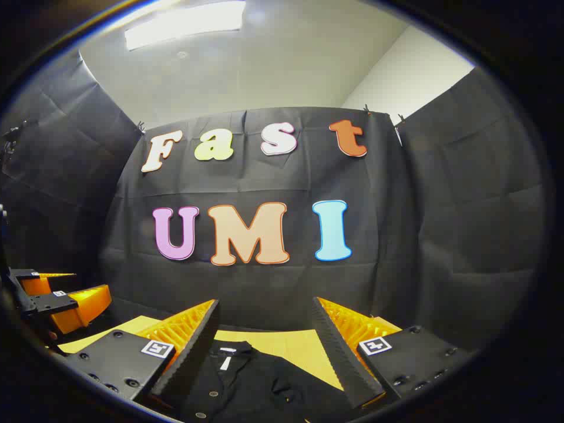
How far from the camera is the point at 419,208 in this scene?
0.809 metres

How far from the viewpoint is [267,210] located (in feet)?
2.803

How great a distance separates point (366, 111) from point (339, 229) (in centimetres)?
91.7

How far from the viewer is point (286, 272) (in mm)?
786

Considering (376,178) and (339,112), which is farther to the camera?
(339,112)

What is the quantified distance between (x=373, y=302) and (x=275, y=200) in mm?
698

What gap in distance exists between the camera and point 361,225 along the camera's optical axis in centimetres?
81.5

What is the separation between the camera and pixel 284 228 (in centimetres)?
83.6

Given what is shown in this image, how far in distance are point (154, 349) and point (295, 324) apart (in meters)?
0.836

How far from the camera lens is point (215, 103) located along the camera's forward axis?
1.843 meters

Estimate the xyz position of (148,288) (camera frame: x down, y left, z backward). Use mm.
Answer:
(441, 687, -745)

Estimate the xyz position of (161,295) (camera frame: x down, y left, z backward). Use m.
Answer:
(0.466, 0.599, -0.740)

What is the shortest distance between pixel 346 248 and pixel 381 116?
0.996m

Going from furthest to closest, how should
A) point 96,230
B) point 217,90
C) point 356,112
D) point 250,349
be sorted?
point 217,90
point 356,112
point 96,230
point 250,349

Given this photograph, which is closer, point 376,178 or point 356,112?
point 376,178

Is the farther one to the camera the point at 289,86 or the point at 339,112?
the point at 289,86

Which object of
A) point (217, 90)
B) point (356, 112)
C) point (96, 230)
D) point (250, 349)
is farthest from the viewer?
point (217, 90)

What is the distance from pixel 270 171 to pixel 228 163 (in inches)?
9.11

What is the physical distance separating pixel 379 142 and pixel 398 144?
0.142 m

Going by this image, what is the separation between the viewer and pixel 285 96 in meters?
1.802

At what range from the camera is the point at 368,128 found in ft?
3.206

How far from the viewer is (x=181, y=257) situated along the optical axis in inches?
31.98

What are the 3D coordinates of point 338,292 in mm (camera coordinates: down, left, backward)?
(387, -255, -741)
